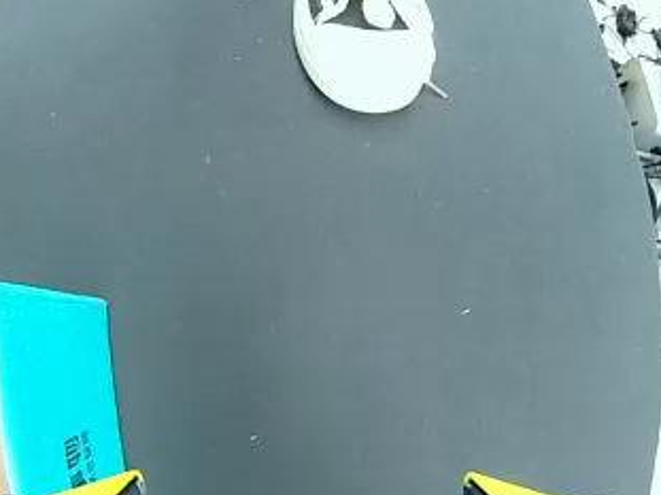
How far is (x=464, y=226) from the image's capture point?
332mm

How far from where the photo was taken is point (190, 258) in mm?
310

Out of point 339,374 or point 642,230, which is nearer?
point 339,374

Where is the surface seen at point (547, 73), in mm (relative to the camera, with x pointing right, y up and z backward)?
(202, 171, -366)

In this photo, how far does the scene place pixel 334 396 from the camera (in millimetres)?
304

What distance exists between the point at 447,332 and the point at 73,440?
0.864 ft

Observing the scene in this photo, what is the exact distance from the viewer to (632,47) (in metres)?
1.339

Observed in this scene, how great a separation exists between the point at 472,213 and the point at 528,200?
54mm

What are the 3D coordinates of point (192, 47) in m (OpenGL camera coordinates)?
(-0.110, 0.170, -0.336)

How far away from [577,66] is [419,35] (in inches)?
7.68

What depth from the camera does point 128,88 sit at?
1.071 feet

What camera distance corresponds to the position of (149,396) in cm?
29.2

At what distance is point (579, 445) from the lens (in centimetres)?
31.5

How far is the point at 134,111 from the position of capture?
0.324 meters

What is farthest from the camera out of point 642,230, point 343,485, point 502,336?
point 642,230

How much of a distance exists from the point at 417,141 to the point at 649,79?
1055 millimetres

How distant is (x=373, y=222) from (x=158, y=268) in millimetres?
158

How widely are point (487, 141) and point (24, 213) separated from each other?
0.379 metres

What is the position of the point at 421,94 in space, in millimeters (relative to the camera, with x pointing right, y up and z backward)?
(74, 126, -347)

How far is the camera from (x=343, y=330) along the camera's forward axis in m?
0.312

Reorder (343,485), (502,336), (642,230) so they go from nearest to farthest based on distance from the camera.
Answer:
(343,485) → (502,336) → (642,230)

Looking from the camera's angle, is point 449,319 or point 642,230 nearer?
point 449,319
